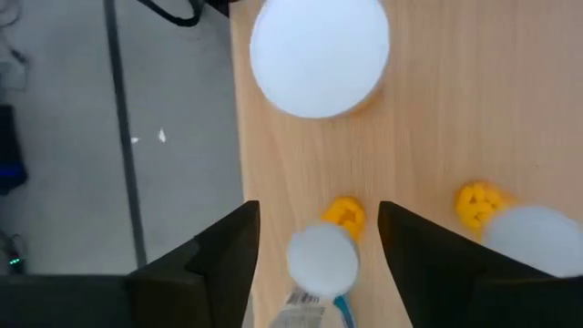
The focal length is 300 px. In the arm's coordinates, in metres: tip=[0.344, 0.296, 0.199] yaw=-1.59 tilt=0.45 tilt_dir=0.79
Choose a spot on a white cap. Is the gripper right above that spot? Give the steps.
White cap: at (322, 253)
Going straight down, the gripper lands at: (321, 218)
Error right in the image ≈ 0.003 m
Error up in the image ≈ -0.009 m
Image right, in the arm's axes = (cos(yaw), sin(yaw)) = (cos(-1.59), sin(-1.59)) = (-0.019, -1.000)
Image up, in the arm's axes = (-sin(yaw), cos(yaw)) = (1.000, -0.019)
Move = error right · image right + error up · image up = 0.003 · (-0.019, -1.000) + (-0.009) · (1.000, -0.019) = (-0.009, -0.003) m
New position = tip + move = (0.344, 0.296) + (-0.009, -0.003) = (0.335, 0.293) m
Length of the move = √((-0.009)² + (-0.003)²) = 0.009 m
Lined up (within 0.02 m)? 0.009 < 0.02, so yes
